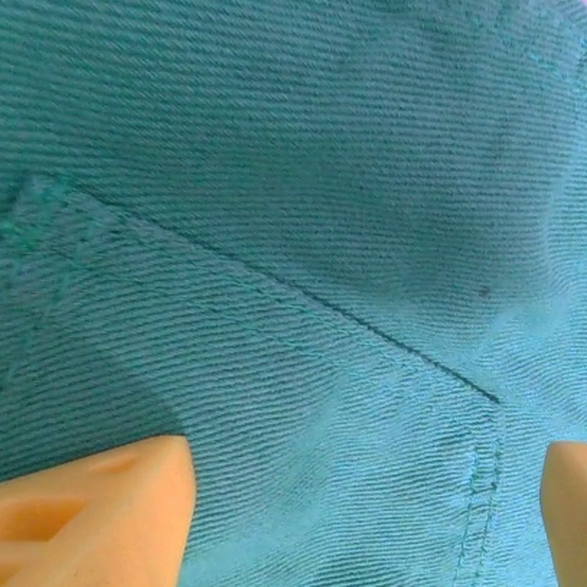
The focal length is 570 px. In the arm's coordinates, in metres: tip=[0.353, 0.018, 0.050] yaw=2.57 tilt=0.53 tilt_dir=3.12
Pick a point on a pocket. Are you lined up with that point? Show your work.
Pocket: pixel (244, 384)
Where the gripper would land: (338, 433)
Gap right in the image ≈ -0.017 m
Gap up in the image ≈ 0.014 m
Image right, in the arm's axes = (cos(yaw), sin(yaw)) = (cos(2.57), sin(2.57)) = (-0.841, 0.541)
Image up, in the arm's axes = (-sin(yaw), cos(yaw)) = (-0.541, -0.841)
Move = gap right * image right + gap up * image up = -0.017 * (-0.841, 0.541) + 0.014 * (-0.541, -0.841) = (0.007, -0.021) m
New position = tip + move = (0.353, 0.018) + (0.007, -0.021) = (0.360, -0.003) m
Distance to move = sqrt(0.007^2 + (-0.021)^2) = 0.022 m
Lined up (within 0.02 m)? 0.022 >= 0.02, so no
